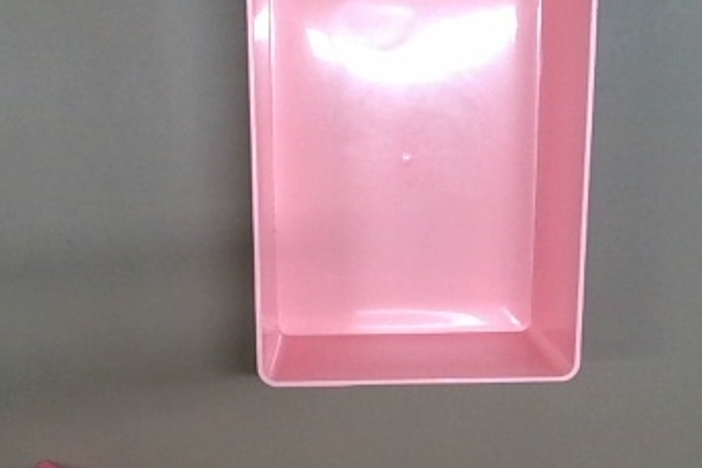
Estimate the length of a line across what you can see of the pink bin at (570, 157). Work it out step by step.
Actual size ≈ 25.4 cm
Opposite edges: (253, 161), (589, 156)
Size in pixels = √((589 − 253)² + (161 − 156)²) = 336 px
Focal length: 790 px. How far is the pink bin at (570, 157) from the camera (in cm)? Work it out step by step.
Depth = focal length × actual size ÷ size in pixels = 790 × 25.4 ÷ 336 = 59.7 cm
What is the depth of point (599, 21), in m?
0.633
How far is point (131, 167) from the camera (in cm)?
65.6
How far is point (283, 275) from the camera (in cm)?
67.4
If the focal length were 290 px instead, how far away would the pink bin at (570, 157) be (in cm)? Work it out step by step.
Depth = focal length × actual size ÷ size in pixels = 290 × 25.4 ÷ 336 = 21.9 cm
